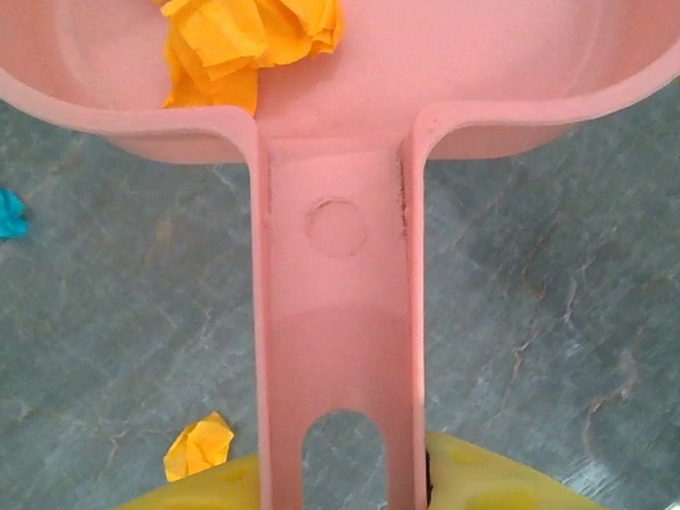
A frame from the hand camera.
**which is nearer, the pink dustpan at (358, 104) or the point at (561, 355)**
The pink dustpan at (358, 104) is closer.

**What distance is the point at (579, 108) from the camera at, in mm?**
Estimated at 77 millimeters.

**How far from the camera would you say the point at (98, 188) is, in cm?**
Its depth is about 40.1 centimeters.

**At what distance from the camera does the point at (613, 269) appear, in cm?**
It's about 39.4 centimeters away.

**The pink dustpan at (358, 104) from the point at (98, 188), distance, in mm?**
Straight line: 345 millimeters.

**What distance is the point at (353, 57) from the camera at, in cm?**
Somewhere near 11.6 centimeters.

